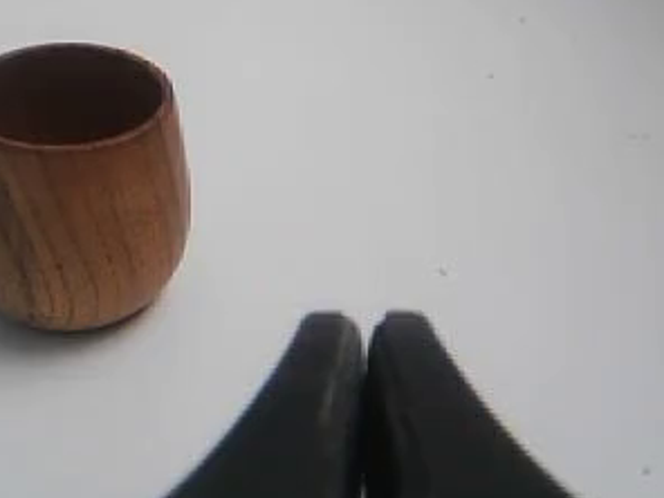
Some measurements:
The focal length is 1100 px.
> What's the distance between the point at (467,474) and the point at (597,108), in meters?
0.457
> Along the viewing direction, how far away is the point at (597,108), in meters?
0.519
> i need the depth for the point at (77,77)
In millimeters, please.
375
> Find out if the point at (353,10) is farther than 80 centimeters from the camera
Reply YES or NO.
NO
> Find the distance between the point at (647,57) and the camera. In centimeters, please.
56.4
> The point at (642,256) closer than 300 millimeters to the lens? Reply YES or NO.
NO
